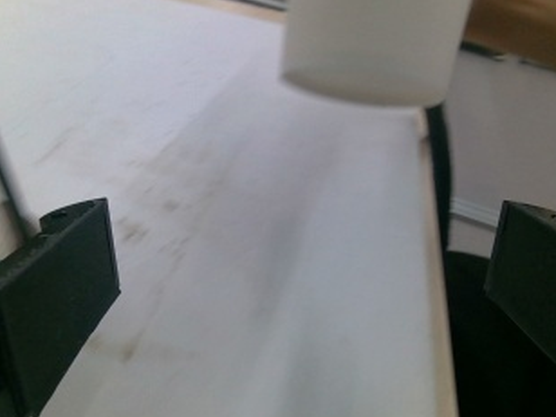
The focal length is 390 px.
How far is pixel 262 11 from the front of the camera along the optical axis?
0.563 metres

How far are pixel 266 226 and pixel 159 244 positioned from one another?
66mm

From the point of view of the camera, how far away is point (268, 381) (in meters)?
0.175

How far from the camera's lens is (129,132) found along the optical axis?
29.5 centimetres

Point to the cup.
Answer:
[374,47]

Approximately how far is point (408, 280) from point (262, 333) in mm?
96

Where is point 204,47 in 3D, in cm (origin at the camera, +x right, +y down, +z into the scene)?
(-8.2, -17.9, 43.4)

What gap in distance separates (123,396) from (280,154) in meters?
0.201

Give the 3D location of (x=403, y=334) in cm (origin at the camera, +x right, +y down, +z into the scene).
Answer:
(6.5, 6.6, 20.6)

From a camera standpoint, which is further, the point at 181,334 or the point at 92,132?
the point at 92,132

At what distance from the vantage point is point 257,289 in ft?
0.691

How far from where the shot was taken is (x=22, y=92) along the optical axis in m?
0.313

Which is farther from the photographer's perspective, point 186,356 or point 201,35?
point 201,35

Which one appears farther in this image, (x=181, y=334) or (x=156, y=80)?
(x=156, y=80)

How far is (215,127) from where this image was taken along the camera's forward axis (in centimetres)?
32.0

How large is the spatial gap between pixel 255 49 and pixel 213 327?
0.359 m

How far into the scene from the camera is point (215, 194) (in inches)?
10.30

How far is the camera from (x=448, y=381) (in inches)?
7.50
